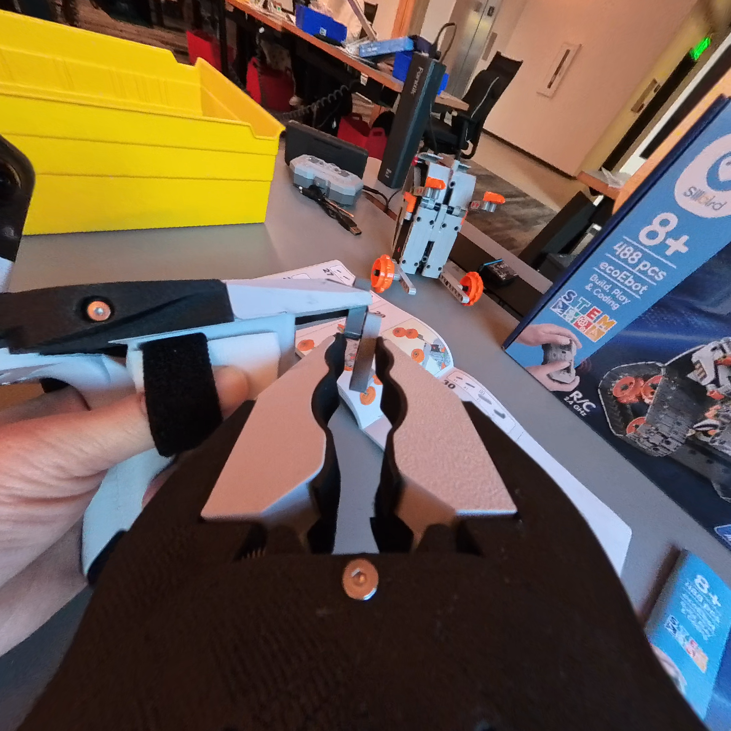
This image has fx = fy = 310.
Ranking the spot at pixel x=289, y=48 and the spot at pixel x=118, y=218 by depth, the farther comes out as the spot at pixel x=289, y=48.
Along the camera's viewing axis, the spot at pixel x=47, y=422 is 0.09 m out.
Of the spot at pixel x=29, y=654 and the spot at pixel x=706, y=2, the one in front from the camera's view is the spot at pixel x=29, y=654.
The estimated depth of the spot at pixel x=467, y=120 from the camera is 2.40 m.
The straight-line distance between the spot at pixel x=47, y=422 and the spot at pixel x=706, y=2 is 8.17 m.
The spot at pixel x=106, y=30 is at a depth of 3.17 m.
